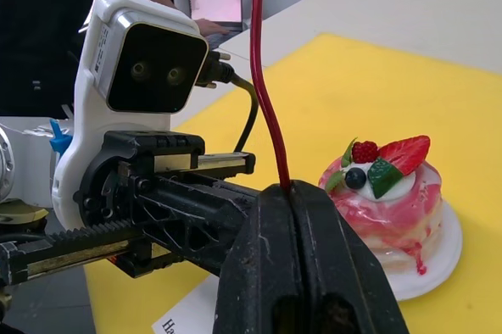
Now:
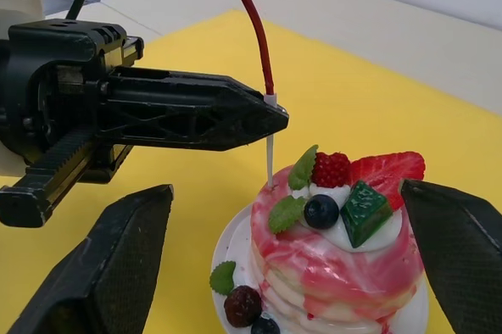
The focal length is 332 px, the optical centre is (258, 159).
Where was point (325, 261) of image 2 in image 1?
[358, 207]
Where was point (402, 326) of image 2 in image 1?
[432, 261]
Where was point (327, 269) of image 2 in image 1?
[360, 212]
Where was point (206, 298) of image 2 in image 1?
hidden
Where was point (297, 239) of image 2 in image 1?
[342, 196]
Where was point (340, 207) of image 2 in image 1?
[366, 174]
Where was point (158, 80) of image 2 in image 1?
moved
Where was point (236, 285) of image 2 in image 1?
hidden
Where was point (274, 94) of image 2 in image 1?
moved
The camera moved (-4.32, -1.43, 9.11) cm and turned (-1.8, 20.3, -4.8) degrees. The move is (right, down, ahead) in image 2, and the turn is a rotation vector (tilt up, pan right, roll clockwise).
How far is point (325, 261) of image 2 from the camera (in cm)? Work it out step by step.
Match in image 1: (358, 207)
Lens distortion: small
Corrected for the turn = (358, 207) rotated by (1.8, -20.3, 4.8) degrees = (234, 198)
Disparity in x = 234 - 325 = -91 px
Pixels from centre = 234 - 258 = -24 px
Depth = (focal length * move right - pixels from centre * move ahead) / disparity = (332 * (-4.32) - (-24) * 9.11) / (-91) = (-1434.24 - (-218.64)) / (-91) = -1215.6 / (-91) = 13.4 cm
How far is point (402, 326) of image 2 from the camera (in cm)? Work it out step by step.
Match in image 1: (432, 261)
Lens distortion: small
Corrected for the turn = (432, 261) rotated by (1.8, -20.3, 4.8) degrees = (293, 248)
Disparity in x = 293 - 402 = -109 px
Pixels from centre = 293 - 258 = 35 px
Depth = (focal length * move right - pixels from centre * move ahead) / disparity = (332 * (-4.32) - 35 * 9.11) / (-109) = (-1434.24 - 318.85) / (-109) = -1753.09 / (-109) = 16.1 cm
